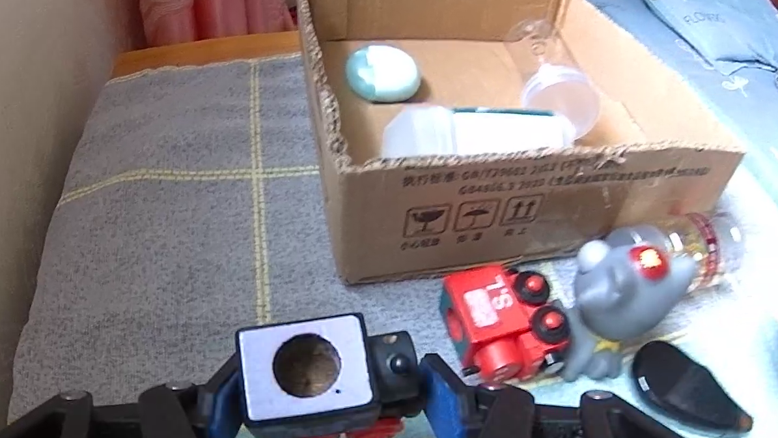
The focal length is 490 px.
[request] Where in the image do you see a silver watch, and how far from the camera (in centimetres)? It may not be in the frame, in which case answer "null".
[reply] null
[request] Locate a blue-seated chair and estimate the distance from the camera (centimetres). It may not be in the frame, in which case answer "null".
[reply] null
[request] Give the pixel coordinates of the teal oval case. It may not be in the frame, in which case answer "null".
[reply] (382, 72)
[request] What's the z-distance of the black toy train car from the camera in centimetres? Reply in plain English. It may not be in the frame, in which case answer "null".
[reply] Its depth is about 12.4 centimetres.
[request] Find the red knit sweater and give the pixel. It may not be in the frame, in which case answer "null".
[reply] null
